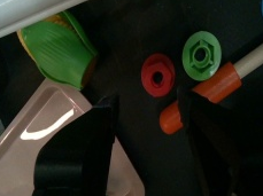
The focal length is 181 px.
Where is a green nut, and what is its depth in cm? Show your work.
Location: (202, 51)
Edges: (182, 56), (220, 56)
Apparent size = 220 - 182 = 38 px
Physical size ≈ 3.4 cm
Depth = focal length * physical size / apparent size = 181 * 3.4 / 38 = 16.2 cm
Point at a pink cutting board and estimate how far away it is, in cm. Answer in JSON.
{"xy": [21, 169], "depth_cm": 23.1}
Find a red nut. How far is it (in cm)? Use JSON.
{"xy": [157, 76], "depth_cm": 18.4}
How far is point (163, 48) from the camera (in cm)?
18.1
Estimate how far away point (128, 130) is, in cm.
20.4
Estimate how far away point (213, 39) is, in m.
0.157
